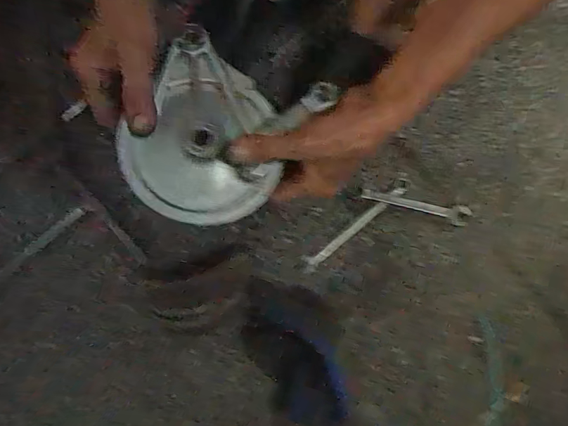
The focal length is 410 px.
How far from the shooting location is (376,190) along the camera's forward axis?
39.3 cm

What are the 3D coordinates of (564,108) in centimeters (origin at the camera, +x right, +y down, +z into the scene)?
(30.4, -11.3, 41.8)

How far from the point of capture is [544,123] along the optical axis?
1.365 ft

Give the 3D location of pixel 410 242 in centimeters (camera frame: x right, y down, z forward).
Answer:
(12.3, 2.8, 38.2)

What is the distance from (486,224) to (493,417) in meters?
0.172

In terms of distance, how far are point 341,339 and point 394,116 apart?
20.5cm

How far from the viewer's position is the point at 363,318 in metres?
0.371

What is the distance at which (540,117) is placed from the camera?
41.7 centimetres

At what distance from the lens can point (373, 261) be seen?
15.04 inches

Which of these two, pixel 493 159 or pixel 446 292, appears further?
pixel 493 159

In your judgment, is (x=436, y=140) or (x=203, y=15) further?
(x=436, y=140)

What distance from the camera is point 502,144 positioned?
1.350ft

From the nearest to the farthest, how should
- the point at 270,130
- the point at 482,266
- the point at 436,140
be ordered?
1. the point at 270,130
2. the point at 482,266
3. the point at 436,140

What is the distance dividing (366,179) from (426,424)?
22.5 centimetres

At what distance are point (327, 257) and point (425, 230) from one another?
0.099 m

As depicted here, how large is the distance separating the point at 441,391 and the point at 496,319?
3.29 inches

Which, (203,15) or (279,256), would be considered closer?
(203,15)

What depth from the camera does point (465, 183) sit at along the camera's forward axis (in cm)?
40.1

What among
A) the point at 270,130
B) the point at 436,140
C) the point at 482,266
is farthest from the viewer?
the point at 436,140

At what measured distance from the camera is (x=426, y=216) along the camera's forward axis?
0.388 meters

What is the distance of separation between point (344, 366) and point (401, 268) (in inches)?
4.09

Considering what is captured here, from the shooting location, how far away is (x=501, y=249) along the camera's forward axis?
379 mm

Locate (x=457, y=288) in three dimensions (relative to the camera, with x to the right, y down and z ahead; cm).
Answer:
(16.4, 7.1, 37.0)
